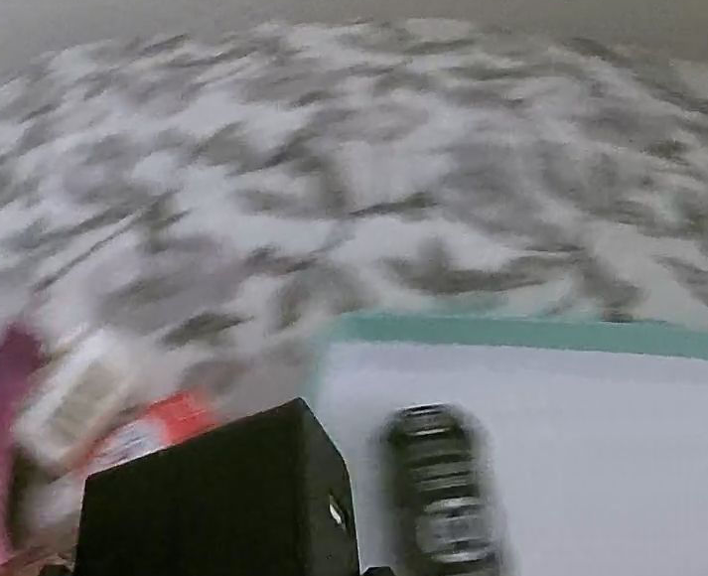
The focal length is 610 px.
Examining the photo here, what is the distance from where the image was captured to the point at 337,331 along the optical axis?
0.707 ft

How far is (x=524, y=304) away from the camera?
10.09 inches

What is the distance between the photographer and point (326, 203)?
30.0 cm

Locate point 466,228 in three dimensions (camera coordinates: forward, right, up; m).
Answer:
(0.286, 0.053, 0.029)

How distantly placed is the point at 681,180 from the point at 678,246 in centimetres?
5.9

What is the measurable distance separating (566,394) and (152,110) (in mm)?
308

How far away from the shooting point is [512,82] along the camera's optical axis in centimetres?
37.9

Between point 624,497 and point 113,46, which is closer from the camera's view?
point 624,497

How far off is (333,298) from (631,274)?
0.140 m

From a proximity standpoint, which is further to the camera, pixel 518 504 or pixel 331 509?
pixel 518 504

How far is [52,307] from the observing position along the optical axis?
10.59 inches

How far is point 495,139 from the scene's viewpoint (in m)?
0.333

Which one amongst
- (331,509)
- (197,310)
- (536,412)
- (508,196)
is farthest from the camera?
(508,196)

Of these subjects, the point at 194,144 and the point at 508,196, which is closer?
the point at 508,196

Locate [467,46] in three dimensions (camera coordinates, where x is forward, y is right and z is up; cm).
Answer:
(41.5, 8.8, 17.6)

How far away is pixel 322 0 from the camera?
47.7 cm

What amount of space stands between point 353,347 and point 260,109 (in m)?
0.204

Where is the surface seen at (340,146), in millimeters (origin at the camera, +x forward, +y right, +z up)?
(329, -5, 77)

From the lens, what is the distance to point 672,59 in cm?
42.1

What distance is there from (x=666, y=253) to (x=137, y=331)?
25.5 centimetres

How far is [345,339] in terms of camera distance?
218 millimetres

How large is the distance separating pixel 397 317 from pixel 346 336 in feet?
0.066

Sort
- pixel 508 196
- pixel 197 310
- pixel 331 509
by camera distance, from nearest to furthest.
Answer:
pixel 331 509, pixel 197 310, pixel 508 196
